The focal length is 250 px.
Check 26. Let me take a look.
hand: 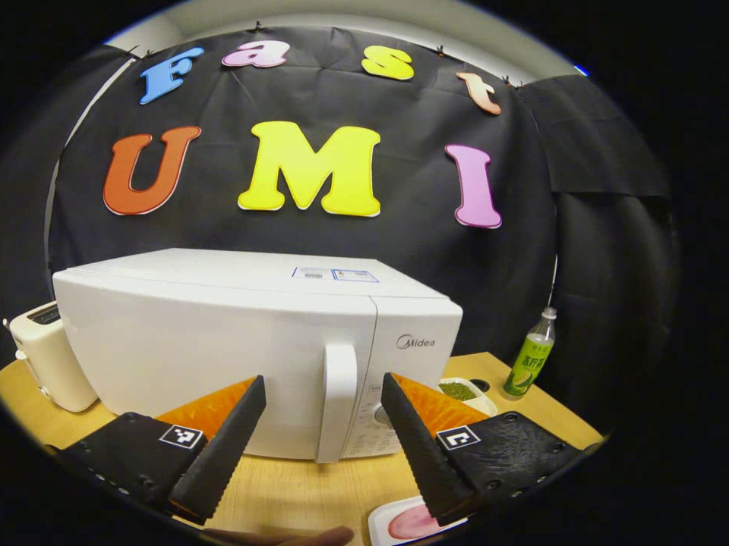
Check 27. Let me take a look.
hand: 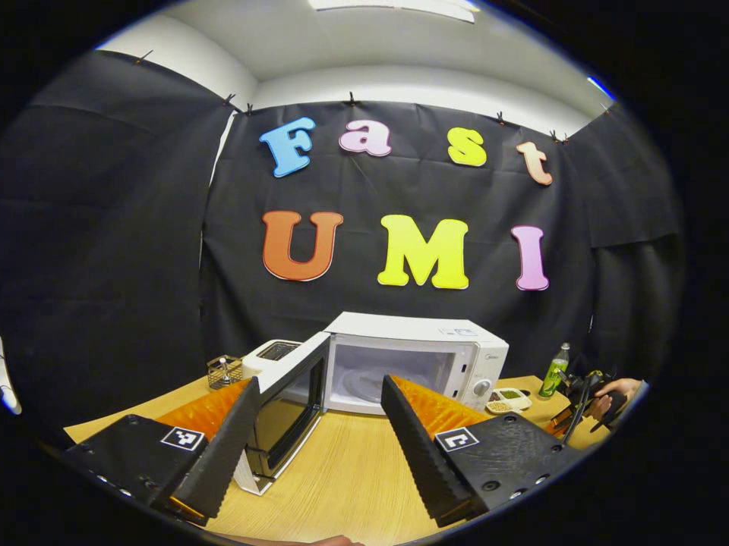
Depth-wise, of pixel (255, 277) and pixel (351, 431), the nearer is pixel (351, 431).
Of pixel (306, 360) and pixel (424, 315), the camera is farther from pixel (424, 315).
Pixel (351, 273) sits 90 cm from the camera.
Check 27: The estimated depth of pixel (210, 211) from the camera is 90 cm.
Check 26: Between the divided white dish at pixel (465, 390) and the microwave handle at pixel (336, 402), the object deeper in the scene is the divided white dish.
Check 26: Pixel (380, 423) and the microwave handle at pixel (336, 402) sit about 8 cm from each other.
